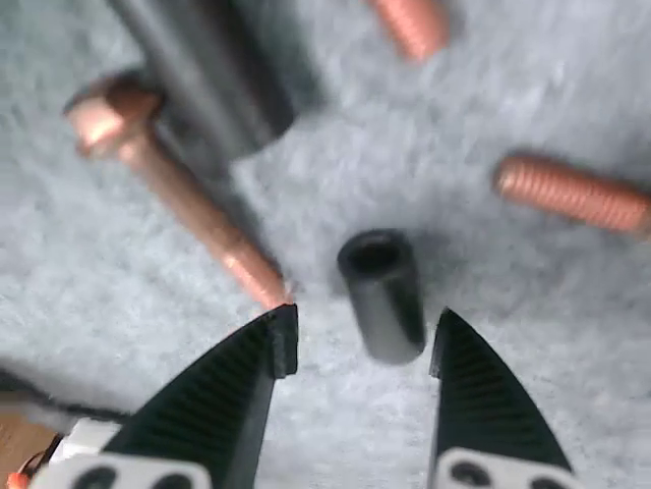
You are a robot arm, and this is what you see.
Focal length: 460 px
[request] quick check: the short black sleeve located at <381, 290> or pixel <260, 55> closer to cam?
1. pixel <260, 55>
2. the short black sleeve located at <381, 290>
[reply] 1
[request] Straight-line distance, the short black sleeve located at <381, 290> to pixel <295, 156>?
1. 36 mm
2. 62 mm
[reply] 1
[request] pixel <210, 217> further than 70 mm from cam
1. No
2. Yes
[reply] 2
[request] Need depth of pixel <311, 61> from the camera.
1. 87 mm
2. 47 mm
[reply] 1
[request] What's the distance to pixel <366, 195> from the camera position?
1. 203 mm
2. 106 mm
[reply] 2
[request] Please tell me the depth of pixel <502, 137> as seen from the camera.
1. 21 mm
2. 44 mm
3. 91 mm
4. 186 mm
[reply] 3
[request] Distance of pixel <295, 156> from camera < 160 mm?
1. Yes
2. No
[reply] 1
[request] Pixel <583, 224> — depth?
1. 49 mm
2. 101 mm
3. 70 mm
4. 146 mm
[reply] 2
